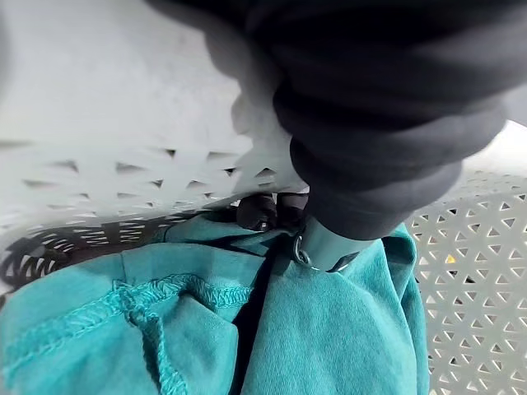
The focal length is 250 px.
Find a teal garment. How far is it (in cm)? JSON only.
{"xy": [136, 321], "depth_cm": 8.4}
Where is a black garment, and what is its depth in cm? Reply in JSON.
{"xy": [387, 98], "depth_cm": 4.6}
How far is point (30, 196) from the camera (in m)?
0.07
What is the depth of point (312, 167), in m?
0.06
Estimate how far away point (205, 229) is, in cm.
10.4
